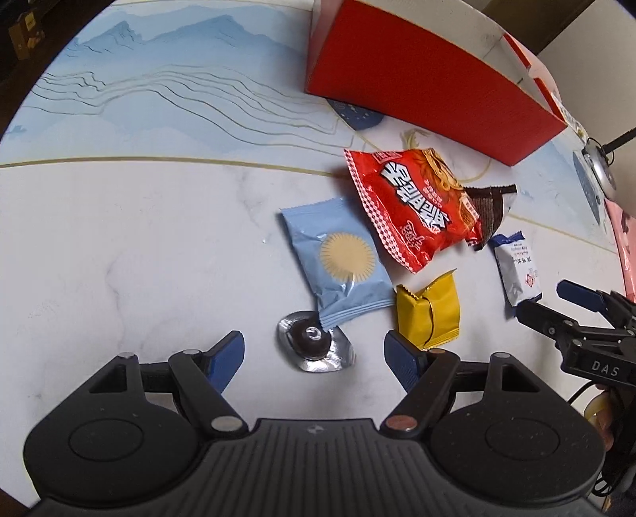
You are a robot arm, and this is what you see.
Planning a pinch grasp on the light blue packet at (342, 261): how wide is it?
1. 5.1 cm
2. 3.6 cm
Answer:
1
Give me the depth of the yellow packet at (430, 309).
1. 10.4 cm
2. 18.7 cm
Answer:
2
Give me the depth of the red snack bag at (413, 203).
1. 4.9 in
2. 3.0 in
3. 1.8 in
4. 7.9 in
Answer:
4
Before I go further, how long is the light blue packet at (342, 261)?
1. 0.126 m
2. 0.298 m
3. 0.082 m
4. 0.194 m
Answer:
3
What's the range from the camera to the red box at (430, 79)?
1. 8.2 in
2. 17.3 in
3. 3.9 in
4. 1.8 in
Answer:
1
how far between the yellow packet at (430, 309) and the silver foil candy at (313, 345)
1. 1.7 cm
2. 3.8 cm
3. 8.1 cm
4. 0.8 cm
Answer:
3
